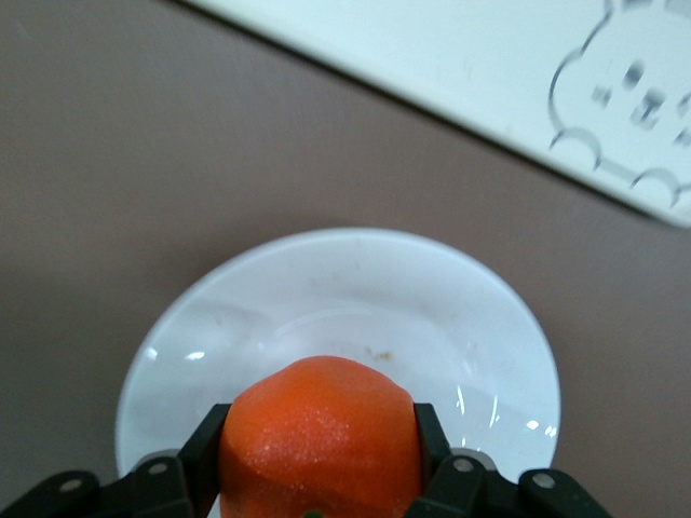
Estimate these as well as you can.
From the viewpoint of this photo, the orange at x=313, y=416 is 5.0 in away.
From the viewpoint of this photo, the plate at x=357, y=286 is 8.0 in away.
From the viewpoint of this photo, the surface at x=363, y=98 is 8.1 in away.
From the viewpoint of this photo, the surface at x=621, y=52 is 8.2 in away.
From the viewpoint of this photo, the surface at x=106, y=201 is 7.9 in away.
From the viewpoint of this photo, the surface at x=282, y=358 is 8.4 in away.
